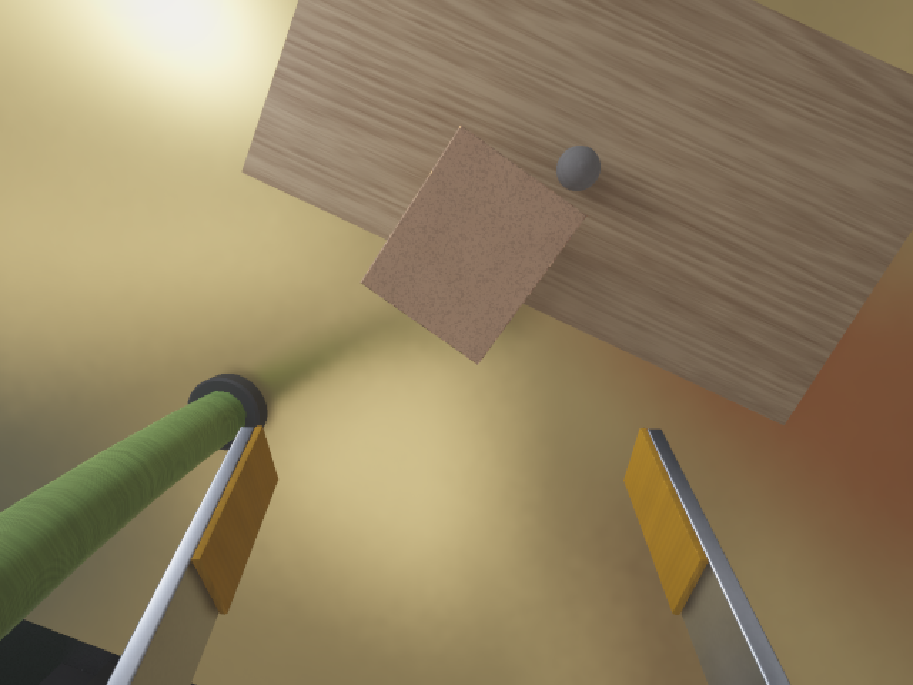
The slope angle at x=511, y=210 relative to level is 0 degrees.
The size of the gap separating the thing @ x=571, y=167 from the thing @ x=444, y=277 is 4.5 cm.
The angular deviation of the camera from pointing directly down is 12 degrees.
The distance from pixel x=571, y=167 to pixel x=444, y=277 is 24.9 cm.
